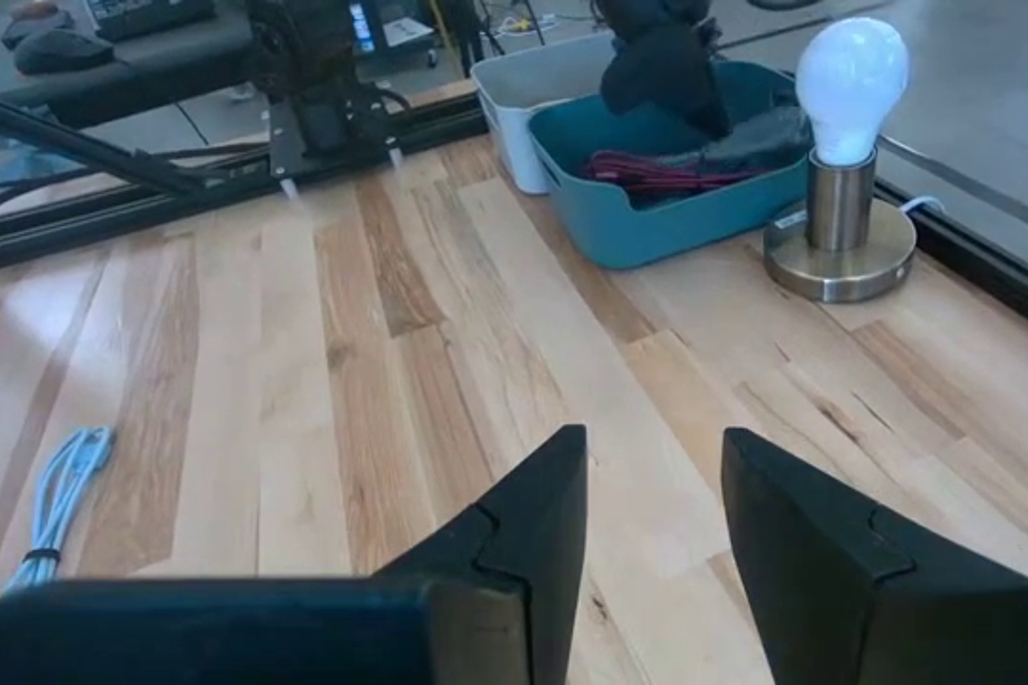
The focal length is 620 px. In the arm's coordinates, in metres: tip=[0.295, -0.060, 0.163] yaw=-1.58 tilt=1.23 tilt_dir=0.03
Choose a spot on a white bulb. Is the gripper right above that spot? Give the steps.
White bulb: pixel (851, 75)
Going straight down, the gripper lands: below the image
Error right in the image ~ 0.121 m
Error up in the image ~ 0.269 m
Image right, in the arm's axes = (cos(yaw), sin(yaw)) = (cos(-1.58), sin(-1.58)) = (-0.009, -1.000)
Image up, in the arm's axes = (-sin(yaw), cos(yaw)) = (1.000, -0.009)
Move = error right * image right + error up * image up = 0.121 * (-0.009, -1.000) + 0.269 * (1.000, -0.009) = (0.268, -0.123) m
Target = tip + move = (0.295, -0.060) + (0.268, -0.123) = (0.563, -0.183) m
Length of the move = sqrt(0.268**2 + (-0.123)**2) = 0.295 m
Lined up (within 0.02 m)? 0.295 >= 0.02, so no
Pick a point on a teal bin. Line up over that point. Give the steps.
Teal bin: pixel (623, 236)
Going straight down, the gripper lands: below the image
Error right in the image ~ -0.008 m
Error up in the image ~ 0.295 m
Image right, in the arm's axes = (cos(yaw), sin(yaw)) = (cos(-1.58), sin(-1.58)) = (-0.009, -1.000)
Image up, in the arm's axes = (-sin(yaw), cos(yaw)) = (1.000, -0.009)
Move = error right * image right + error up * image up = -0.008 * (-0.009, -1.000) + 0.295 * (1.000, -0.009) = (0.295, 0.005) m
Target = tip + move = (0.295, -0.060) + (0.295, 0.005) = (0.590, -0.055) m
Length of the move = sqrt(0.295**2 + 0.005**2) = 0.295 m
Already lined up (within 0.02 m)? 0.295 >= 0.02, so no
